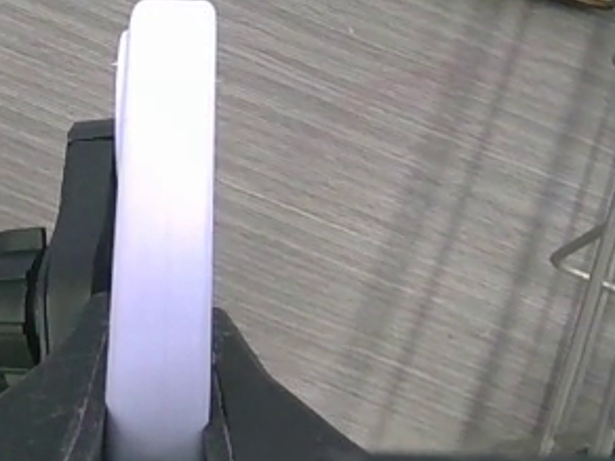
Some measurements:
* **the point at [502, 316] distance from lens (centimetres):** 40.4
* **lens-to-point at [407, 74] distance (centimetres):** 43.5
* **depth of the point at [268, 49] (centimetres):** 42.5
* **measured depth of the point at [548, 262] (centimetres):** 41.7
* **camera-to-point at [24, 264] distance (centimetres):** 17.2
